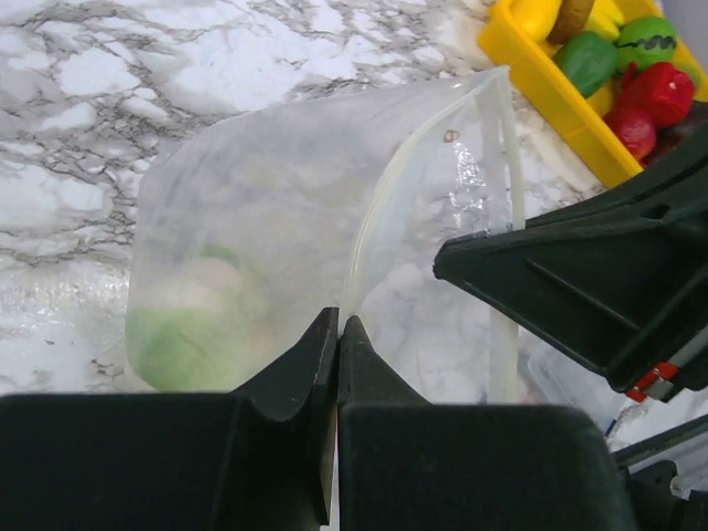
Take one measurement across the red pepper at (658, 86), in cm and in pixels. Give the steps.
True span ≈ 6.7 cm
Edge pixels: (647, 112), (670, 63)
Span in the image = √((670 - 647)² + (112 - 63)²) = 54 px
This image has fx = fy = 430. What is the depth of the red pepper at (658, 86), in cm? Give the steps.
Distance = focal length × true span / span in the image = 430 × 6.7 / 54 = 53.4 cm
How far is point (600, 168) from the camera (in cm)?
58.6
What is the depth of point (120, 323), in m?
0.344
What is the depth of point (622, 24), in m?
0.604
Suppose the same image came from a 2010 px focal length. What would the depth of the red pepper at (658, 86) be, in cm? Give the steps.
Distance = focal length × true span / span in the image = 2010 × 6.7 / 54 = 249.4 cm
